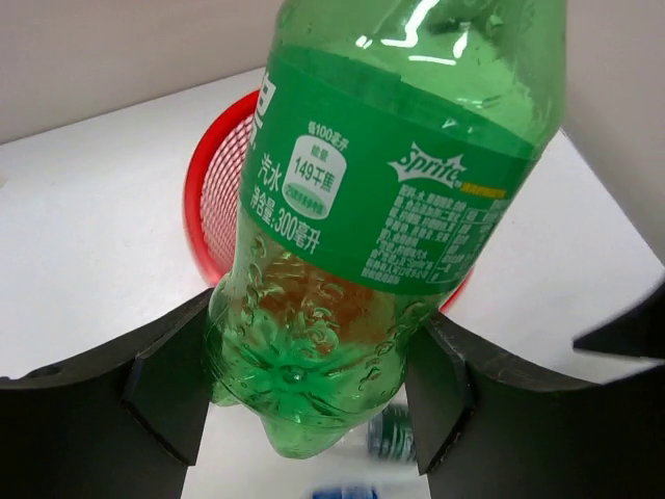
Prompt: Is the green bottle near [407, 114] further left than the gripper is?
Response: No.

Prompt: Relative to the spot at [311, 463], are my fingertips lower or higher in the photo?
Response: Higher.

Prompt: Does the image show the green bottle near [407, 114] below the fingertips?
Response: No.

